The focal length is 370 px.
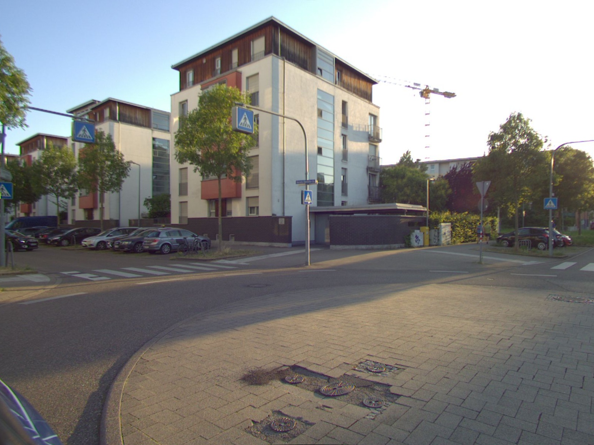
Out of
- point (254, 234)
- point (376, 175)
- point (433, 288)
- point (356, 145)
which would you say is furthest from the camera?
point (376, 175)

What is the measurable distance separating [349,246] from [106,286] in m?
13.7

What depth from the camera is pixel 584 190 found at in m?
29.0

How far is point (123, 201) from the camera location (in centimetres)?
4223

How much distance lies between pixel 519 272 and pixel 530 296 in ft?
21.0

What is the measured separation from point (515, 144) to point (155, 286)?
2010 cm

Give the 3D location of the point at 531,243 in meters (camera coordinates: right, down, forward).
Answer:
(15.00, 1.28, 23.09)

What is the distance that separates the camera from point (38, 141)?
196 ft

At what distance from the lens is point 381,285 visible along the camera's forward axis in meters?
10.4

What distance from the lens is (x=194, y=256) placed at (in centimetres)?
1946

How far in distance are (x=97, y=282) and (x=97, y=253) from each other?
15475 mm

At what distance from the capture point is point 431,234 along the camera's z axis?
24.6m

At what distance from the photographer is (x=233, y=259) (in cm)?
1886

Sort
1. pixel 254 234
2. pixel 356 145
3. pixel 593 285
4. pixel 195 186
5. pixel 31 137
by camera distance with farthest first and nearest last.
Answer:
pixel 31 137, pixel 356 145, pixel 195 186, pixel 254 234, pixel 593 285

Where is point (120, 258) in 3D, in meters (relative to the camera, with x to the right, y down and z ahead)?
(-9.97, 1.98, 21.50)

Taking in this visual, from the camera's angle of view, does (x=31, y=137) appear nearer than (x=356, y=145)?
No

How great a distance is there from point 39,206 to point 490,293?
65560 mm

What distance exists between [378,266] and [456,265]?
3.57 meters

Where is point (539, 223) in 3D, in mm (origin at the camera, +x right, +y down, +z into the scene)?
(45065, 235, 66682)

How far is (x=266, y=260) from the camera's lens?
18123 mm

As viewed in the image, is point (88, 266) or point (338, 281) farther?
point (88, 266)

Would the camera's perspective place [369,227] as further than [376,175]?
No

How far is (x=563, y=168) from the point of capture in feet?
98.3
